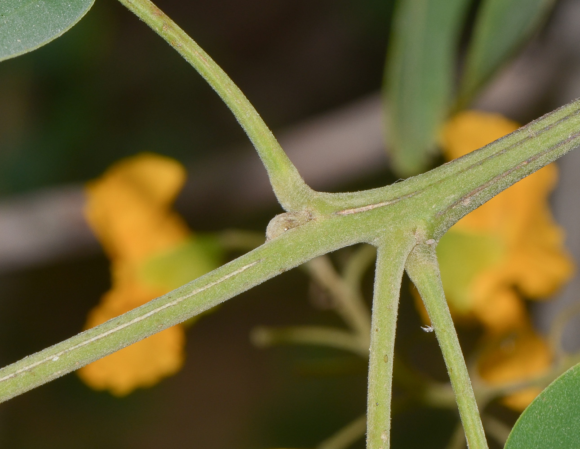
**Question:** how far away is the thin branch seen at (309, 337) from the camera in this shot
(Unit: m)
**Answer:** Approx. 0.079 metres

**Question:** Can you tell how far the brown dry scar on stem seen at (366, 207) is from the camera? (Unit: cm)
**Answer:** Approx. 5.7 centimetres

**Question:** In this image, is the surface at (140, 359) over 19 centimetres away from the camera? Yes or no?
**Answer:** No

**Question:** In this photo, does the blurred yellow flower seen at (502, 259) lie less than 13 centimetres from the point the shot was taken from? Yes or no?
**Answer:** Yes

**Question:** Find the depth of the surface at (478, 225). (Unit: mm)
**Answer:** Approx. 85 millimetres

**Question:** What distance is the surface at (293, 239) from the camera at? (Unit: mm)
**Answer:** Approx. 56 millimetres

